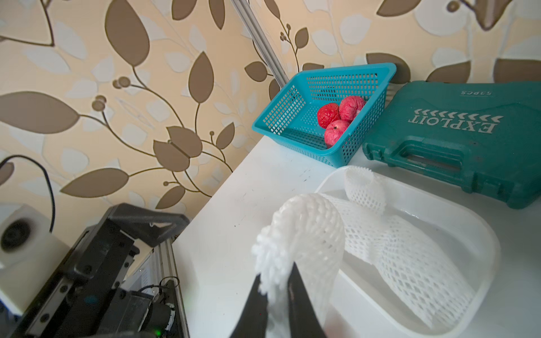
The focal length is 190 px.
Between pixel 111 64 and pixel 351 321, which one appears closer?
pixel 351 321

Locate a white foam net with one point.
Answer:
[306,233]

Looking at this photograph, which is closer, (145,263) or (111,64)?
(111,64)

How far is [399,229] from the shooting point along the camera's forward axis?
0.891 feet

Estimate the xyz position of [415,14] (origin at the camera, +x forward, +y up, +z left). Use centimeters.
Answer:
(35.2, 26.3, -26.2)

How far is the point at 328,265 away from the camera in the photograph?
120 millimetres

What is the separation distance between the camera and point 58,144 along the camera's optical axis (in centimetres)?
51.3

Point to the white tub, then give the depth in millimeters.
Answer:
[480,233], 233 millimeters

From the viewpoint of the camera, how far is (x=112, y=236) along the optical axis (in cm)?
21.8

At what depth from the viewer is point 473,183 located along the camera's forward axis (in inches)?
10.92

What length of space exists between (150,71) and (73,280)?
0.565 meters

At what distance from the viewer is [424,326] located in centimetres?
23.1

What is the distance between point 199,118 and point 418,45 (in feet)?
2.109

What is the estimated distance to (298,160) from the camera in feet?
1.837

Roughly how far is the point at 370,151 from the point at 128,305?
0.445 metres

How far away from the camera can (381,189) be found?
31.3 cm

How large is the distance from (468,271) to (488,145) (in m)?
0.168

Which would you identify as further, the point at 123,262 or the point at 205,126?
the point at 205,126

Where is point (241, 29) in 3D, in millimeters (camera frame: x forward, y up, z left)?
(671, 449, 119)
